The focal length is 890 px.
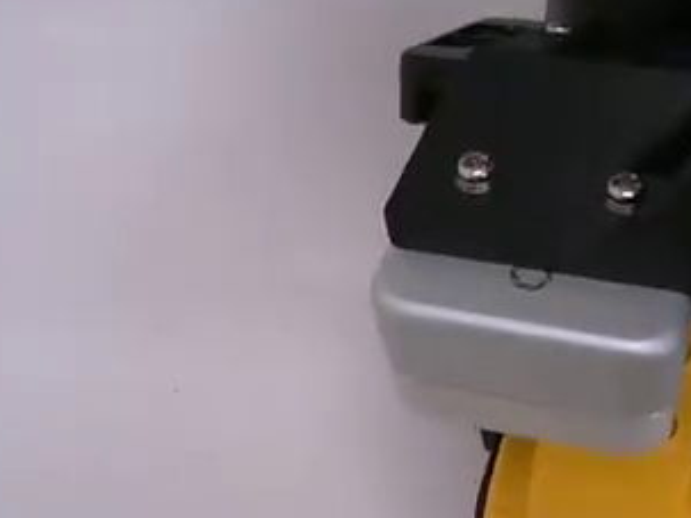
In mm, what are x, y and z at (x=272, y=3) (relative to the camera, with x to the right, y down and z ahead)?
(-22, -83, 307)

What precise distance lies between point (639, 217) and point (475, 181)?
0.072 feet

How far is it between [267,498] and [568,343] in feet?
0.510

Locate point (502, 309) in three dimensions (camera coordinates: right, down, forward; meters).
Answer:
(0.020, 0.006, 0.112)

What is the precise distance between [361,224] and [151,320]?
0.224 feet

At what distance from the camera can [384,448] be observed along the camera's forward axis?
0.795 feet

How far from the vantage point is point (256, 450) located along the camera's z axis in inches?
9.92

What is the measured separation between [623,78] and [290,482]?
0.161 m

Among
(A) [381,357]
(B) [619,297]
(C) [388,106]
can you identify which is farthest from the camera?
(C) [388,106]

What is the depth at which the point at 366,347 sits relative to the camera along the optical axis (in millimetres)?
254

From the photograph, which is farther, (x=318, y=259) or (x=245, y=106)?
(x=245, y=106)

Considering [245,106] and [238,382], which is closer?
[238,382]

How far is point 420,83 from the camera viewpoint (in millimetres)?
165

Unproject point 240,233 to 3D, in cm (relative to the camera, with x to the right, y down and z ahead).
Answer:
(-3.0, -0.7, 27.8)

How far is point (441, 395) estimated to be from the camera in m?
0.127

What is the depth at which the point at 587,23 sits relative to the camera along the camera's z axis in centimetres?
16.3

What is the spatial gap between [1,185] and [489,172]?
0.753 feet

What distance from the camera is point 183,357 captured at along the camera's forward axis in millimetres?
269

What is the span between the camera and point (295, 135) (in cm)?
28.6

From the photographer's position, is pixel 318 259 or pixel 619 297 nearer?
pixel 619 297

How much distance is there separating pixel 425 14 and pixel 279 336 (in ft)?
0.368

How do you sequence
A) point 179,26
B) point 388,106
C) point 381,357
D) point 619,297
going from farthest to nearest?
point 179,26 → point 388,106 → point 381,357 → point 619,297

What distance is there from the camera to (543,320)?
0.362 ft
